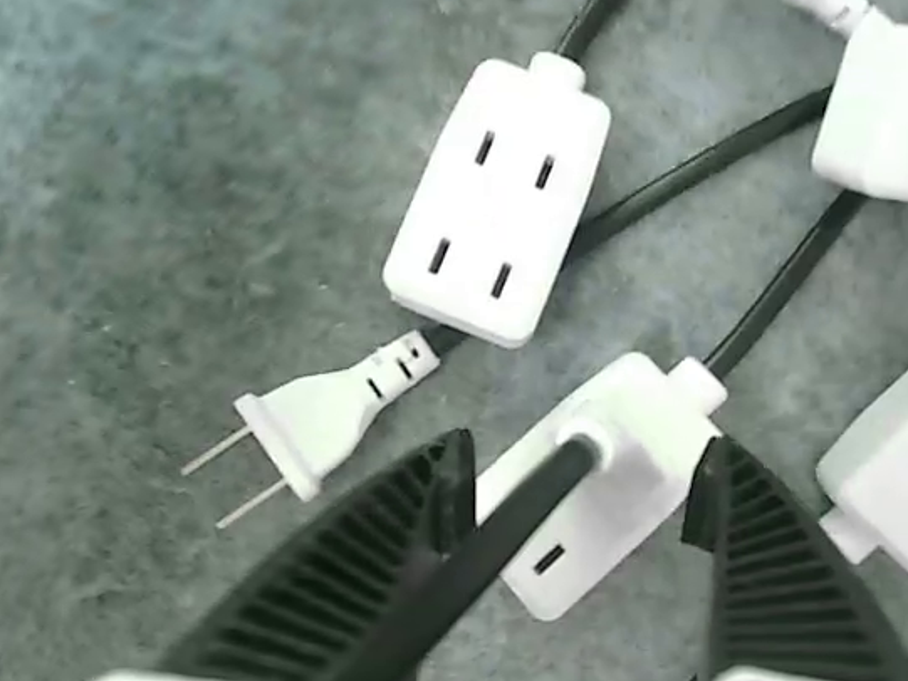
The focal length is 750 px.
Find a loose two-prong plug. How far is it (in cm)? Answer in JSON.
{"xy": [323, 421], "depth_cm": 14.9}
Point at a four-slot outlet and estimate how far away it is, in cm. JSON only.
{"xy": [495, 200], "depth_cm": 13.9}
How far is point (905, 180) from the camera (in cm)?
14.4
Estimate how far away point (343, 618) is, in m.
0.090
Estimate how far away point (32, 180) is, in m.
0.154
